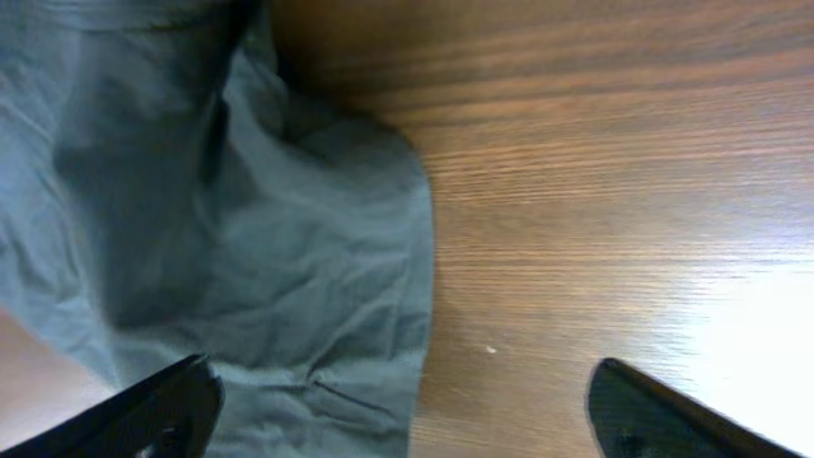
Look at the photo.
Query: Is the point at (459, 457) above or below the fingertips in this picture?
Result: Below.
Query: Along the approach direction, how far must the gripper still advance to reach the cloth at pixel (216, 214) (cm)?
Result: 10.8cm.
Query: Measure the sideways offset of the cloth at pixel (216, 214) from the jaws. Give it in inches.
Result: Left: 3.5in.
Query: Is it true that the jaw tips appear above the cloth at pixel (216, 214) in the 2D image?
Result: No.
